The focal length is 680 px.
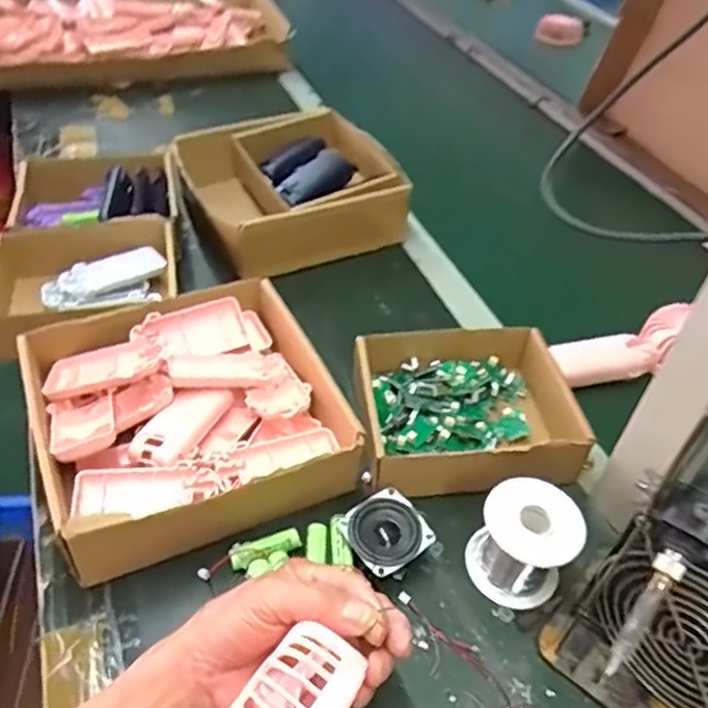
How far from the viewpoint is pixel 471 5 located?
1429 millimetres

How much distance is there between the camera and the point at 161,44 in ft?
3.32

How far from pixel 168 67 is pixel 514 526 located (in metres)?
0.91

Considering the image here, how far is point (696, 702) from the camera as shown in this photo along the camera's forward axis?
393 millimetres

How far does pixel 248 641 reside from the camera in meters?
0.36

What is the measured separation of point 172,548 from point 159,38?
83.2 cm

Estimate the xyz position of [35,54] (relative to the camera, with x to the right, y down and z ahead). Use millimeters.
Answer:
(-464, -437, 986)

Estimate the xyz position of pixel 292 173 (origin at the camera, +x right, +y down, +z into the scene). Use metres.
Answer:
(-0.068, -0.199, 0.747)

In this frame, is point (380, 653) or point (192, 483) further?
point (192, 483)

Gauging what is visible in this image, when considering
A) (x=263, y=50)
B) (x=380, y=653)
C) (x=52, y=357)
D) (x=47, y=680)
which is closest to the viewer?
(x=380, y=653)

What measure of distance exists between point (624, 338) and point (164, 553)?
1.477 ft

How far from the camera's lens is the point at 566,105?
3.306 ft

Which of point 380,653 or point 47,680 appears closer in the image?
point 380,653

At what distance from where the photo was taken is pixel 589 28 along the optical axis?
127.6 centimetres

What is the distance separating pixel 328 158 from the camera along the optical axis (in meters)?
0.75

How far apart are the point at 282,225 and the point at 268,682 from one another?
17.61 inches

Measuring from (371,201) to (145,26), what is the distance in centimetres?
55.4

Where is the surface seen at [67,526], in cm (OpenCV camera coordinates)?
(-17.0, 10.3, 40.2)

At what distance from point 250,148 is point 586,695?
2.136 feet

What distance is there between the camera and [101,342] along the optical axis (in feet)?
1.88

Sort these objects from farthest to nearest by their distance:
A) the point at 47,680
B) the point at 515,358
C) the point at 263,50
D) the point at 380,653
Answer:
the point at 263,50, the point at 515,358, the point at 47,680, the point at 380,653

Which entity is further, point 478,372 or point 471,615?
point 478,372

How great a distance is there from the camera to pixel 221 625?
0.37 metres
